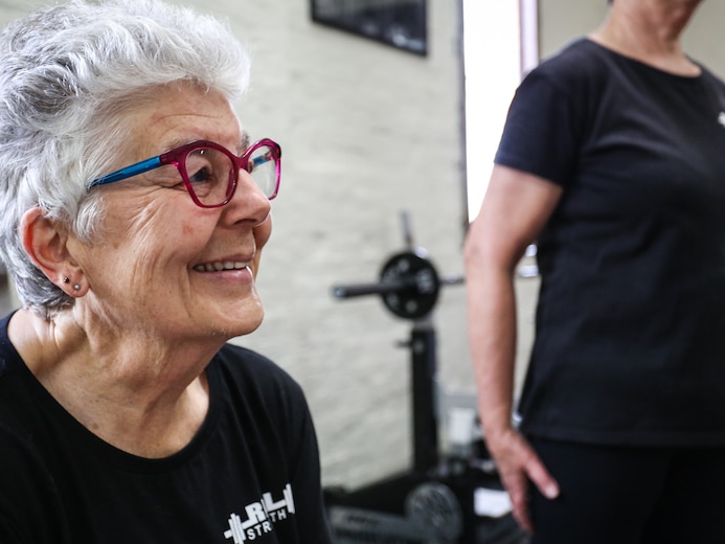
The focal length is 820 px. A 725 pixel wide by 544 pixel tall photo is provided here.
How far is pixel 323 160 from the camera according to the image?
309cm

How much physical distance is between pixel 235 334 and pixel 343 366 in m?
2.41

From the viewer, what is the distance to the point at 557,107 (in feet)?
3.71

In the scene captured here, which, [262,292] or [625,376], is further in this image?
[262,292]

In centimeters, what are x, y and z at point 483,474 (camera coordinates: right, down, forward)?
(38, 63, 257)

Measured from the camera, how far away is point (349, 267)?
323 cm

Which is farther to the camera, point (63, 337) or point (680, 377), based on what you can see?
point (680, 377)

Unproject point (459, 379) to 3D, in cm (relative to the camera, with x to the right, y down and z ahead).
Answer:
(46, 51, 392)

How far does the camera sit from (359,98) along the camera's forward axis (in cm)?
328

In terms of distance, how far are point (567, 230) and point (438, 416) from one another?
1.63m

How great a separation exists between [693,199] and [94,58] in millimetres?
765

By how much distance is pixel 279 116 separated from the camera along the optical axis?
9.11ft

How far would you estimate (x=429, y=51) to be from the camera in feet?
12.2

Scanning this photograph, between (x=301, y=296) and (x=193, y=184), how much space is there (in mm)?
2192

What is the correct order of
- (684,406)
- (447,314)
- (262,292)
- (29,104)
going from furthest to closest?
(447,314) → (262,292) → (684,406) → (29,104)

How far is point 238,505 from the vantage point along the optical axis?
0.85 metres

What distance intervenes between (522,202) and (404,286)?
150cm

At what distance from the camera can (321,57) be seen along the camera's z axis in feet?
10.1

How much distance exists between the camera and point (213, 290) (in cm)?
79

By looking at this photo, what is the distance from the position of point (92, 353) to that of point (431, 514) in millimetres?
1939

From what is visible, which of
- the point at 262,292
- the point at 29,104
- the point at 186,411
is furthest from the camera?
the point at 262,292

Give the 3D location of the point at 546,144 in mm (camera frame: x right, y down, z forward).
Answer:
(254, -175, 1132)

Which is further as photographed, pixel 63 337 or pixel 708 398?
pixel 708 398
